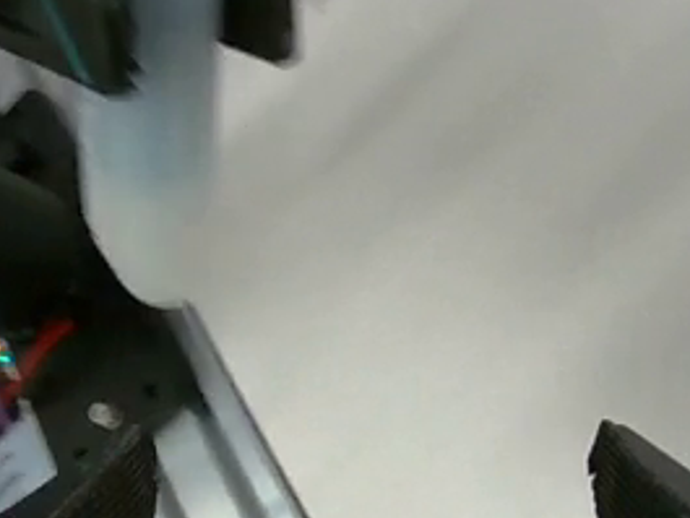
### Please compute the straight-line distance between the spot at (425,24) and the spot at (532,204).
A: 5 cm
B: 17 cm
C: 9 cm
C

### how far away is the spot at (175,488) from the camera in this shot
A: 18 cm
B: 4 cm
C: 38 cm
D: 8 cm
C

### How far from the camera would you say the spot at (29,253) is?
A: 397 cm
B: 40 cm
C: 86 cm
D: 185 cm
B

### Is the spot at (347,412) out past 20 cm from the camera?
A: No
B: Yes
B

### When you look at this picture and think about how far things are from the camera, which would you say is nearer, the spot at (425,24) or the spot at (532,204)?
A: the spot at (532,204)
B: the spot at (425,24)
A

### Give me the range from the camera to the spot at (496,344).
A: 33 cm
B: 54 cm
C: 20 cm
D: 90 cm
A

